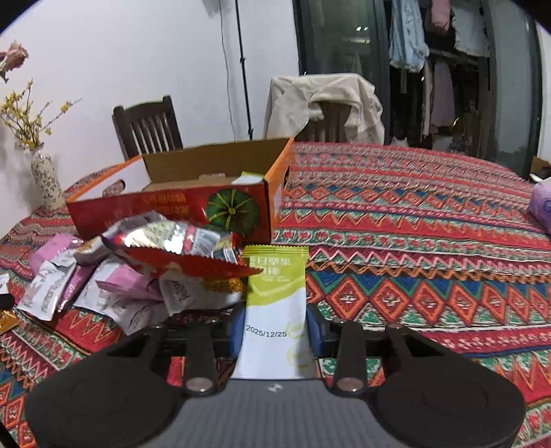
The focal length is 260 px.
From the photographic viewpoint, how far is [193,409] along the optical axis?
4.6 cm

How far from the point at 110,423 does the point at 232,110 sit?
1951mm

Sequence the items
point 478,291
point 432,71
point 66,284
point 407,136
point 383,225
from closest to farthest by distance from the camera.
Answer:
point 478,291 → point 66,284 → point 383,225 → point 432,71 → point 407,136

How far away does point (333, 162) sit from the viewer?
1.639 ft

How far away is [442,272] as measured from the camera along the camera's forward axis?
211 millimetres

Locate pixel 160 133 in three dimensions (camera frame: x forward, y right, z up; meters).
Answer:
(1.059, -0.561, 0.558)

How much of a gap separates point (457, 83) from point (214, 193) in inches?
148.42

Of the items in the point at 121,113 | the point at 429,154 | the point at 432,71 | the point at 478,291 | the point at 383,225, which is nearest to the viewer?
the point at 478,291

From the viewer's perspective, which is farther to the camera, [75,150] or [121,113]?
[121,113]

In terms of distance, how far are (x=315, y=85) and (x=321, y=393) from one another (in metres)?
1.235

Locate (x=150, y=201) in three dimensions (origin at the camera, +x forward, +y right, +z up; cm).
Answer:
(26.2, -14.2, 5.4)

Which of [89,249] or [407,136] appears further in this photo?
[407,136]

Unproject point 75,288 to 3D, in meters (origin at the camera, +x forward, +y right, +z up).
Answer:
(0.212, -0.218, -0.043)

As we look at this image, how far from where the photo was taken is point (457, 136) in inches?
106.68

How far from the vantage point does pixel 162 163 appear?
476mm

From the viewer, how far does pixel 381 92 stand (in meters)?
1.565

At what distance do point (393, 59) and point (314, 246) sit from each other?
253.3 cm

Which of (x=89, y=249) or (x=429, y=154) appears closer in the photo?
(x=89, y=249)

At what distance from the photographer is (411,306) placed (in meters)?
0.184

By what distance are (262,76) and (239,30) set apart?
41.4 centimetres

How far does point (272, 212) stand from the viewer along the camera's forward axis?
26.8 centimetres

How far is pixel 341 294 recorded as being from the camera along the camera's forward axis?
0.205 metres

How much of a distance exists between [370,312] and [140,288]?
0.185 metres
